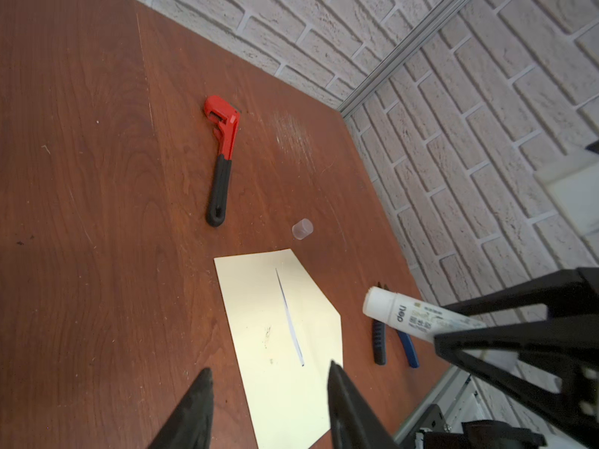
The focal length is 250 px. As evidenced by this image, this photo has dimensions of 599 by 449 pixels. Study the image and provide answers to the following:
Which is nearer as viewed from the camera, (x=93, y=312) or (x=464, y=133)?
(x=93, y=312)

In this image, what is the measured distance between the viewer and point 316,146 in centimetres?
61.7

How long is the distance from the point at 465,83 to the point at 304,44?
39.3cm

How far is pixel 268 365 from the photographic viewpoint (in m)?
0.29

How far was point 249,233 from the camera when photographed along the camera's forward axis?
13.95 inches

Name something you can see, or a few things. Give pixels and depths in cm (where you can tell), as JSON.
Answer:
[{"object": "red wrench", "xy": [223, 156], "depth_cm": 36.1}, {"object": "white glue stick", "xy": [405, 313], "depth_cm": 19.3}, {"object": "envelope", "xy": [270, 397], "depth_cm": 27.3}, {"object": "clear glue cap", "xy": [302, 229]}]

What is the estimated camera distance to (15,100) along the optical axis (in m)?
0.22

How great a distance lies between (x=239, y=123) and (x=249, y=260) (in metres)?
0.25

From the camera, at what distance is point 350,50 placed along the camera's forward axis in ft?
2.29

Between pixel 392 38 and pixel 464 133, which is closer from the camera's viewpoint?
pixel 464 133

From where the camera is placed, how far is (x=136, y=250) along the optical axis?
0.24 m

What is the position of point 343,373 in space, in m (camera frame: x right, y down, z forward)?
(0.015, 0.048, 0.087)

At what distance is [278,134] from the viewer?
1.716 ft

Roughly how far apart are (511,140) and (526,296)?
1.852ft

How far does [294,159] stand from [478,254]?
473 mm

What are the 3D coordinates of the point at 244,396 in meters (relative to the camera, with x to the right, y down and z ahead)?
(-0.058, 0.168, 0.254)

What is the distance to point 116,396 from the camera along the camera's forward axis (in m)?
0.18
